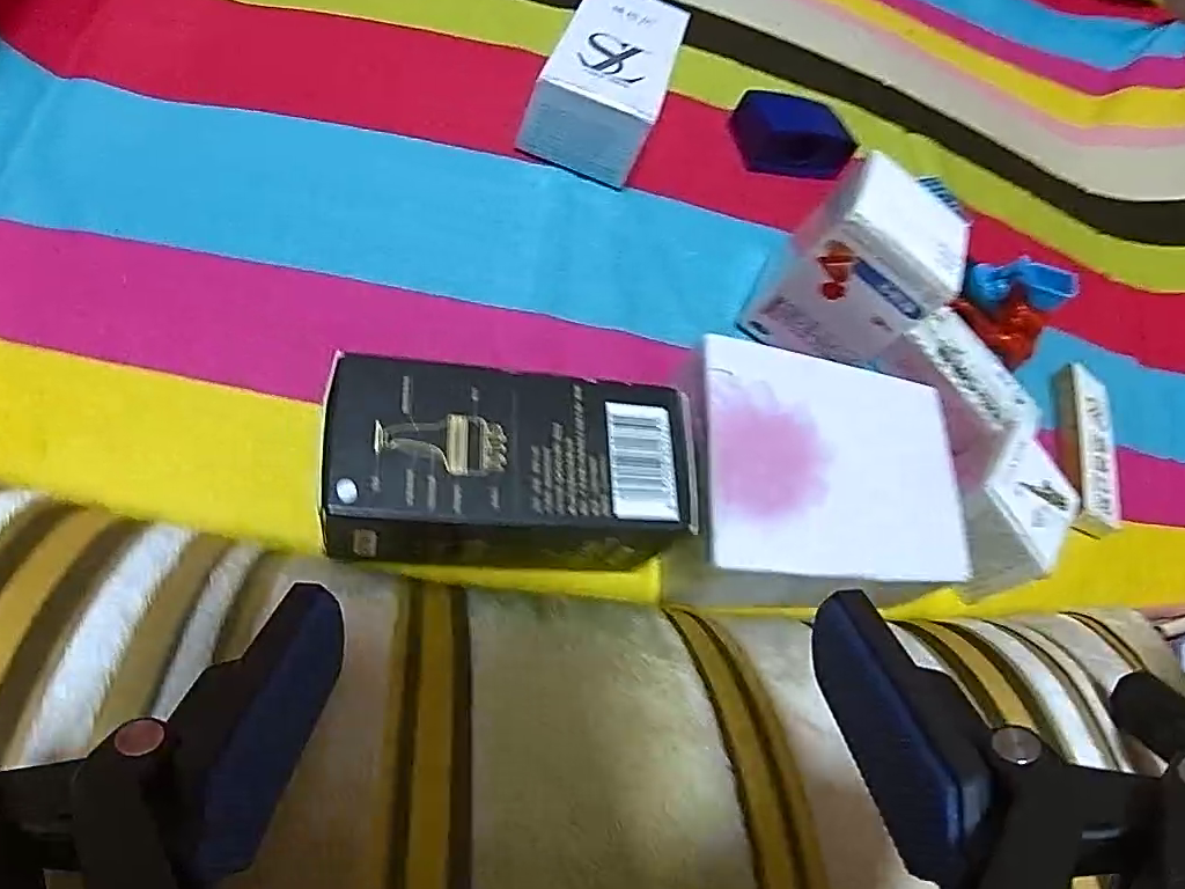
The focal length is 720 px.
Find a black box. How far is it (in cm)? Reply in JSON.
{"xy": [507, 474], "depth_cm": 15.0}
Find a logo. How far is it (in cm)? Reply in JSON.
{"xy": [612, 54], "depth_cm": 22.9}
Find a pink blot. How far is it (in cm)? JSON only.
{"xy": [768, 455], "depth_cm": 17.8}
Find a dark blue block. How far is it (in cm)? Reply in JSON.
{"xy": [790, 126], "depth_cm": 26.2}
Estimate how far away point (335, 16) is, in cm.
25.0
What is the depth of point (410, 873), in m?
0.090
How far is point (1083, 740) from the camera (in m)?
0.145
